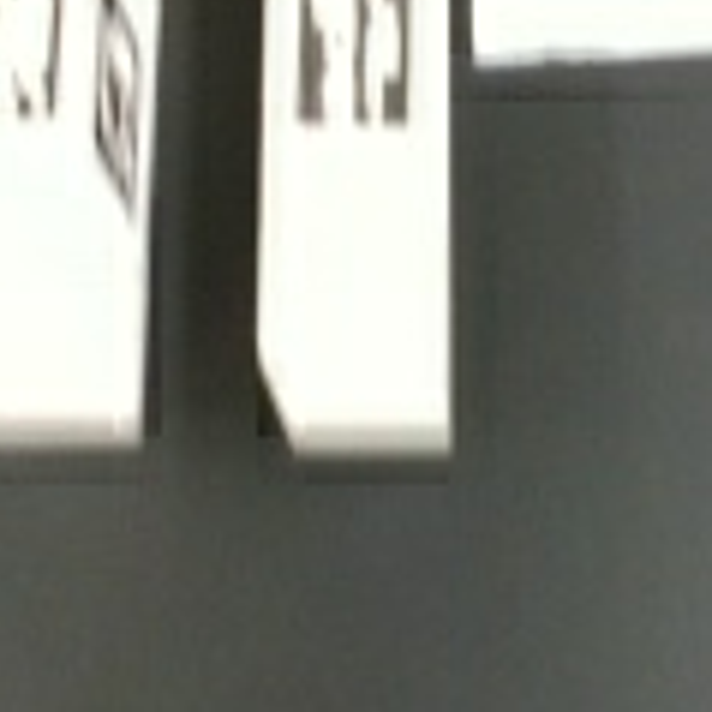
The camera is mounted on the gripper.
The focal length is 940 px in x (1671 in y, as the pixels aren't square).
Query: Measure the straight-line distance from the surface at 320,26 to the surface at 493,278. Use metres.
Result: 0.045 metres
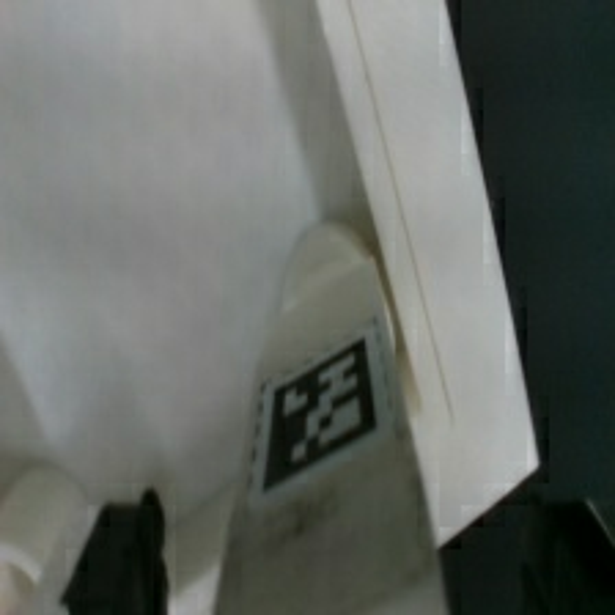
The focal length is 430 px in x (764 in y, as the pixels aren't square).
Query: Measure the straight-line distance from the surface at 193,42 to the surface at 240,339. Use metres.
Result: 0.055 metres
